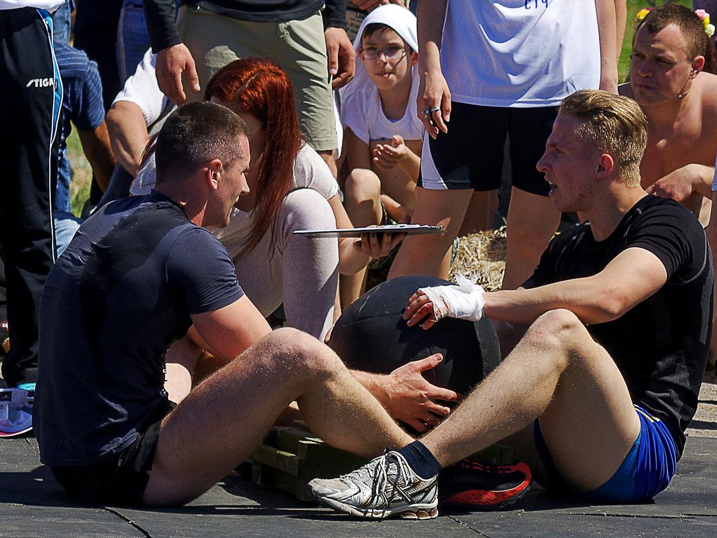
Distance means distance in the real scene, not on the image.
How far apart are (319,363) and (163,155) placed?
909 millimetres

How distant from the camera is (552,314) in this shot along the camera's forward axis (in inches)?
261

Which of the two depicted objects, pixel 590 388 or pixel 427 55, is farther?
pixel 427 55

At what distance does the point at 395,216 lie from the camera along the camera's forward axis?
44.3 feet

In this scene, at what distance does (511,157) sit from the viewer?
10.1 meters

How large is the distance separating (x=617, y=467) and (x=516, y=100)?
3382mm

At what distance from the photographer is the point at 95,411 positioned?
6338 mm

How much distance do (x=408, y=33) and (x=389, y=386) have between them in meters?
7.32

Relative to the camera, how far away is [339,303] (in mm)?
10922

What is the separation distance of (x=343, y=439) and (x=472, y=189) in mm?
3747

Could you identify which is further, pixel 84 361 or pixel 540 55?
pixel 540 55

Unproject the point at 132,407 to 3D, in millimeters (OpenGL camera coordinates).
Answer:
(-657, -404, -6420)

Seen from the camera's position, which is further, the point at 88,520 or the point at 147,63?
the point at 147,63

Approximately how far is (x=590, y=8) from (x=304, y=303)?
91.4 inches

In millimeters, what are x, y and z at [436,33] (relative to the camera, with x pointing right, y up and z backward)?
(360, 1096, -10234)

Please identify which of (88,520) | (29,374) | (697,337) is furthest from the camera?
(29,374)

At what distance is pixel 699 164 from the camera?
11660mm

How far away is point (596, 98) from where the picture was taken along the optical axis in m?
7.67

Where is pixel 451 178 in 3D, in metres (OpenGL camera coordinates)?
(0.43, 0.41, -10.05)

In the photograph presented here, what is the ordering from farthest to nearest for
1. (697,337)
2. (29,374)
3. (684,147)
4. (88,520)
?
(684,147), (29,374), (697,337), (88,520)

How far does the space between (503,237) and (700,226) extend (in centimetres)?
671

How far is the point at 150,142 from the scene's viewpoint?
8.92 m

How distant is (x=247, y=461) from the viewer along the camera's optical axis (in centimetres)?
787
